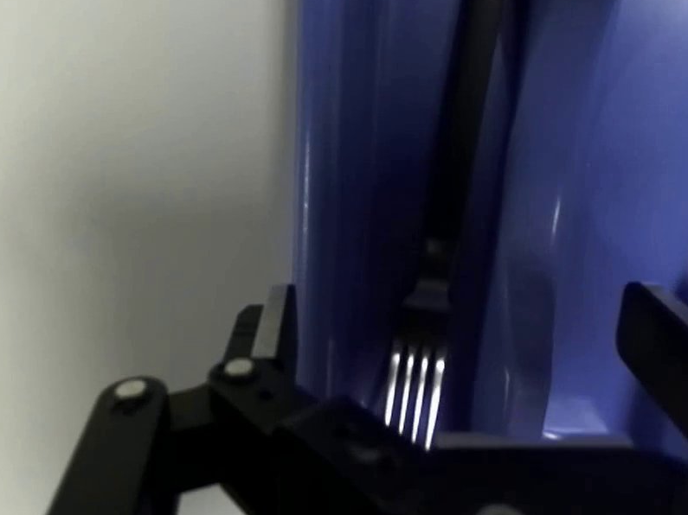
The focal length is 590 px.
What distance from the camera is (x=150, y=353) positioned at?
9.45 inches

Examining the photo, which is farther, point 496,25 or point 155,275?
point 155,275

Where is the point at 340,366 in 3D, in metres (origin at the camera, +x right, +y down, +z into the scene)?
(-0.001, 0.039, 0.212)

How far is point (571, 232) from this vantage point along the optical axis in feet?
0.664

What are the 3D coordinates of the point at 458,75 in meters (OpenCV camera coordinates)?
(0.036, -0.057, 0.184)

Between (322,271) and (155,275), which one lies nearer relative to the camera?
(322,271)

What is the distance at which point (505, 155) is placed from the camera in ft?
0.631

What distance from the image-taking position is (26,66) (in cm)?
20.3

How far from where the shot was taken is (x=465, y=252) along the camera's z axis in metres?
0.208

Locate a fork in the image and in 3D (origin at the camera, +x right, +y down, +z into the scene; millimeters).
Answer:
(433, 292), at (32, 12, 211)

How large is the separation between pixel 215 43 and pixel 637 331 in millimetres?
153

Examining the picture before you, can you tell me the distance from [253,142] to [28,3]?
8.7cm

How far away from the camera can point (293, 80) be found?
19.5cm

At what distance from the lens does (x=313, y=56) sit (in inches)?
6.70

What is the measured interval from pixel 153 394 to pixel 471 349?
0.139 m

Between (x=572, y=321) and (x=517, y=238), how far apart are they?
0.138ft

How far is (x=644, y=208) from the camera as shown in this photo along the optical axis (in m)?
0.196

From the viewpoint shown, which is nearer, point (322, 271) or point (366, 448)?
point (366, 448)
